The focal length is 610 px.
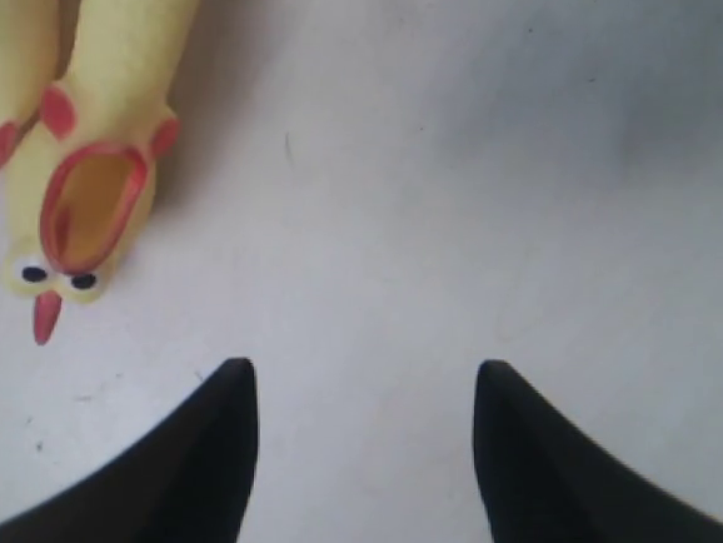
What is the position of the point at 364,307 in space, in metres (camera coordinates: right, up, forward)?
(0.001, -0.011, 0.200)

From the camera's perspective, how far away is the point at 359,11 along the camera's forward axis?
179mm

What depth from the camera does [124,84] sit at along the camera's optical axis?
0.147 meters

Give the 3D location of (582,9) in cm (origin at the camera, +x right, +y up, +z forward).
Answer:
(6.4, 7.6, 17.6)

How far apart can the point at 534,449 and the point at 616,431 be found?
5.35 inches

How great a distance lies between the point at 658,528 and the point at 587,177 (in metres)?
0.137

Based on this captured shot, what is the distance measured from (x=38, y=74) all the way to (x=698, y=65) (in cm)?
18.4

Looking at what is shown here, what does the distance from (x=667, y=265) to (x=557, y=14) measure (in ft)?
0.274

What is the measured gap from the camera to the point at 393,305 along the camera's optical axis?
19.9 centimetres

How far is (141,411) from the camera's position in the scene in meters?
0.212

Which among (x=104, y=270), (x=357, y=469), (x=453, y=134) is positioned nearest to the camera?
(x=104, y=270)

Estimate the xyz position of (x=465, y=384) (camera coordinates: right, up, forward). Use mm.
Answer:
(34, -37, 204)

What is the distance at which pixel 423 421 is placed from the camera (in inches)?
8.19

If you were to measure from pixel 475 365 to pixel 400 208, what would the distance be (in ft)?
0.188

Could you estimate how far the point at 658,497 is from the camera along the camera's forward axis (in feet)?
0.247

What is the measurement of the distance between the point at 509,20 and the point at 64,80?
0.122 metres

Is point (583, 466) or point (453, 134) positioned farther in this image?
point (453, 134)

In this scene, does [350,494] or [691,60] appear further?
[350,494]

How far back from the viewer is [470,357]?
20.2 centimetres

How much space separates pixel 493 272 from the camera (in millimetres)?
195

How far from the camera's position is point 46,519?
0.068 m

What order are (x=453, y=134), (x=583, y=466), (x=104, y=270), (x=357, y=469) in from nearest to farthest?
1. (x=583, y=466)
2. (x=104, y=270)
3. (x=453, y=134)
4. (x=357, y=469)
